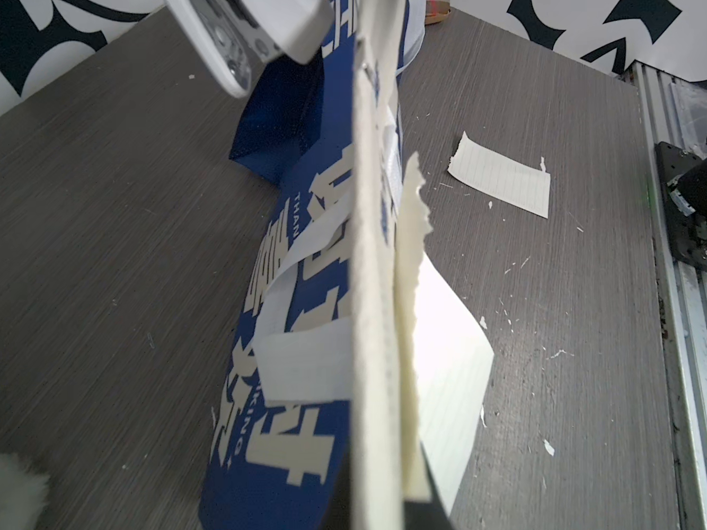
The distance from the fingertips to the white stapler at (238, 16) is 115 millimeters.
